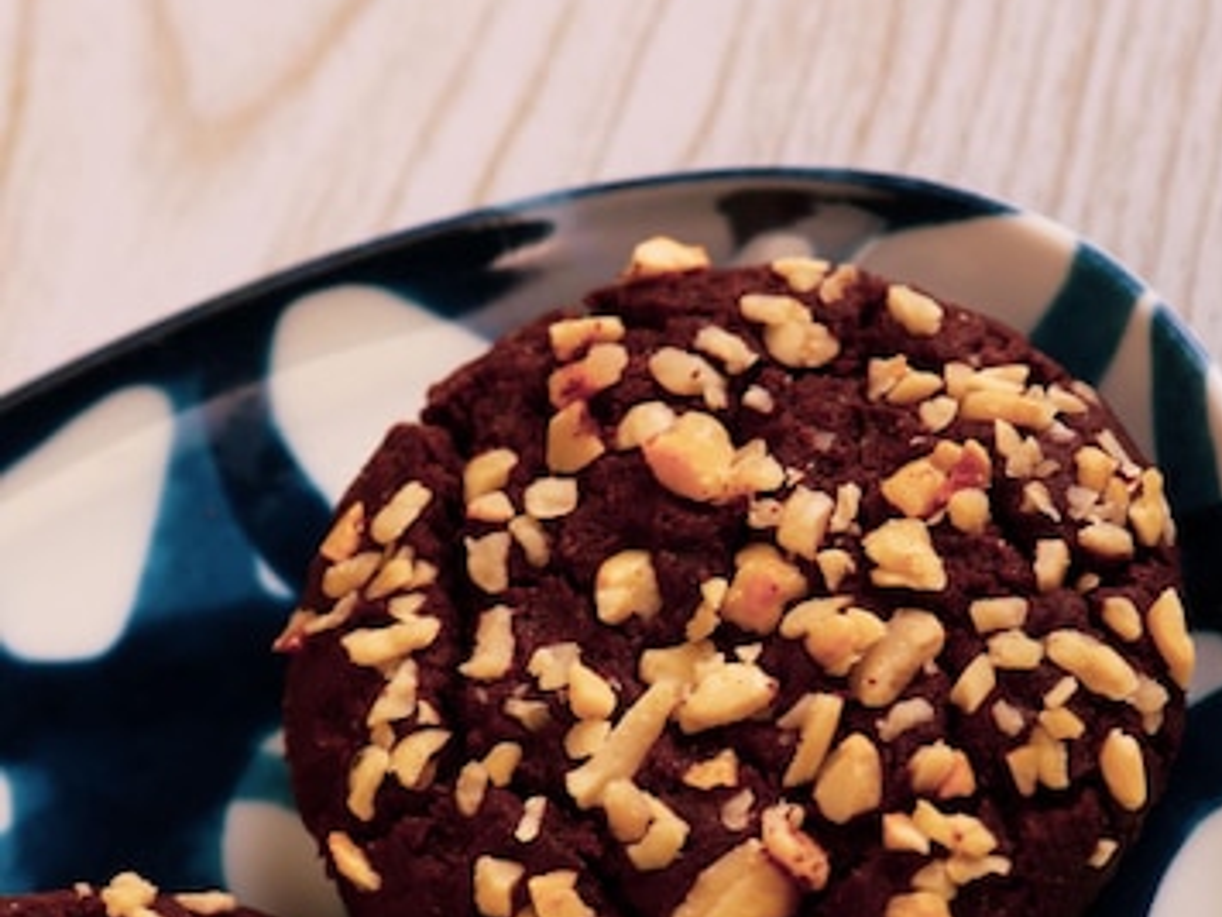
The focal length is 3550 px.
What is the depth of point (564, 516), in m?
0.308
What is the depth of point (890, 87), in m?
0.371
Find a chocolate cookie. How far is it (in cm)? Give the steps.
Pixel: (736, 681)
Edge pixels: (331, 867), (1161, 482)
Size in pixels = sqrt((1161 - 331)^2 + (867 - 482)^2) = 915 px
Real size ≈ 7.7 cm
Depth = focal length * real size / size in pixels = 3550 * 7.7 / 915 = 29.9 cm
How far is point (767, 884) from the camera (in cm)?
28.8
